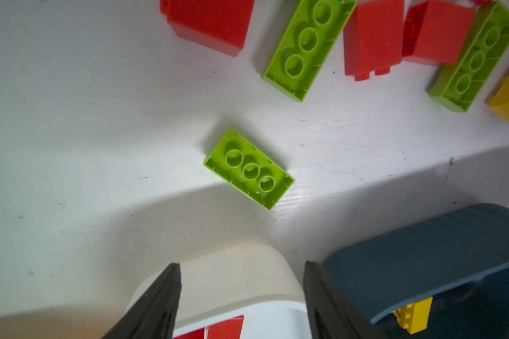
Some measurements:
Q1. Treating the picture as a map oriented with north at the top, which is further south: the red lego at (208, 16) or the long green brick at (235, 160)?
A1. The long green brick.

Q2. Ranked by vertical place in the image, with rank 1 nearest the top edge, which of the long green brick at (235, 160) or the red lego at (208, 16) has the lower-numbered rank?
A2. The red lego.

